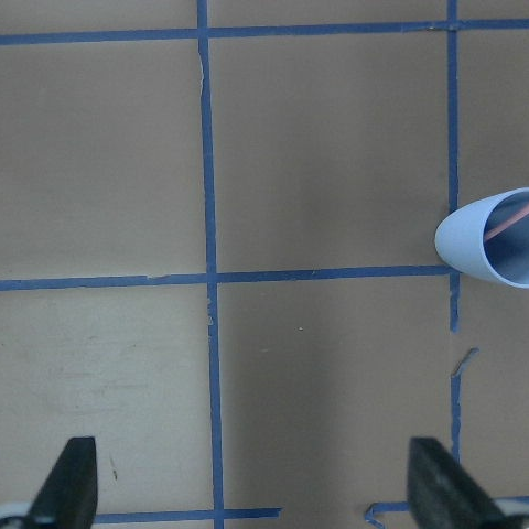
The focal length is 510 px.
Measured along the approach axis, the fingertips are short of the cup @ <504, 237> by 0.329 m.
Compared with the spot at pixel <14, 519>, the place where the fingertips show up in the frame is higher.
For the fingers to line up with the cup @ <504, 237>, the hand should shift 0.262 m to the right.
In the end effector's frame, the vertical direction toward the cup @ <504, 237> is up.
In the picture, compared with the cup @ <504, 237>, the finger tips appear lower.
